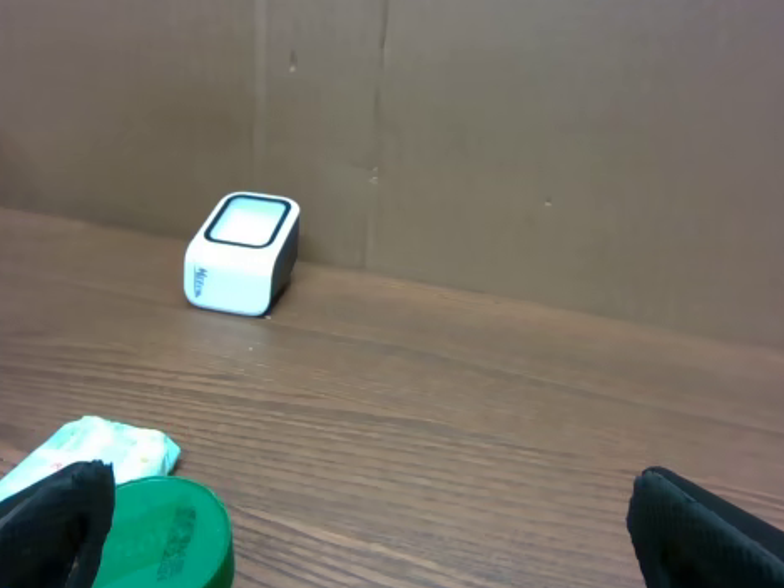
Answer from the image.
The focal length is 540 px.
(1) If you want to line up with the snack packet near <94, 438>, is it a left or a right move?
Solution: left
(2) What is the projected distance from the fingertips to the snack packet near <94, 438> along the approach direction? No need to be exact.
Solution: around 19 centimeters
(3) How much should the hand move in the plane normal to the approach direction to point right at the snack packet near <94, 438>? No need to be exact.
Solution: 17 centimeters left, 14 centimeters down
